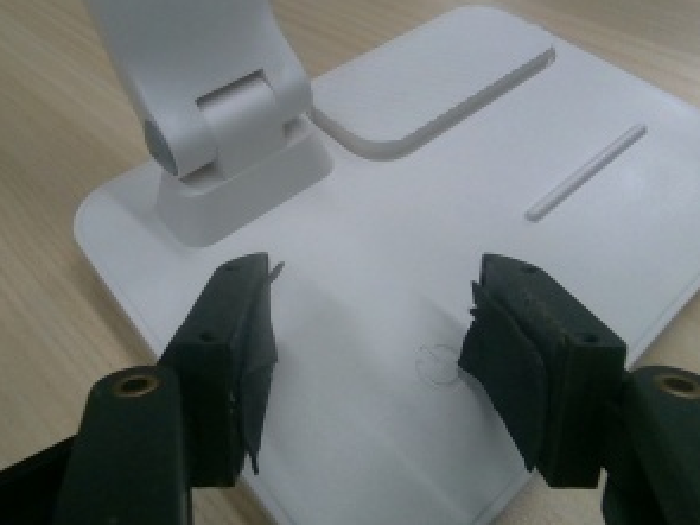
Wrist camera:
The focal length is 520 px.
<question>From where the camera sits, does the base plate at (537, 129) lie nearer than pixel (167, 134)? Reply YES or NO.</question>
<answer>NO</answer>
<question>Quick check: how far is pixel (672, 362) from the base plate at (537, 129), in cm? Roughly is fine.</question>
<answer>7</answer>
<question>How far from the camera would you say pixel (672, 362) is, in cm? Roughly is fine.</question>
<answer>13</answer>
